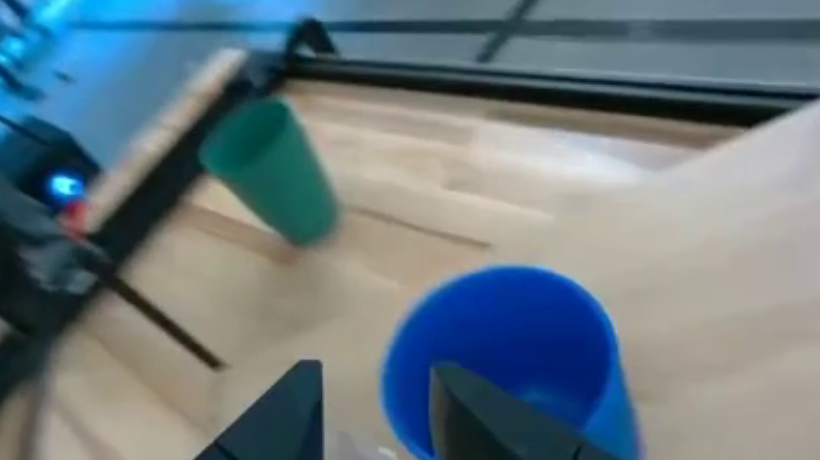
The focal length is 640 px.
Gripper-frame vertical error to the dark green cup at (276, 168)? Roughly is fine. down 0.03 metres
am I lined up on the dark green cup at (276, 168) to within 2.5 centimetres no
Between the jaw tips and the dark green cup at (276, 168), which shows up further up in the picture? the dark green cup at (276, 168)
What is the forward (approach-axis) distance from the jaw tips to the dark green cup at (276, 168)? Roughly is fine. around 0.37 metres
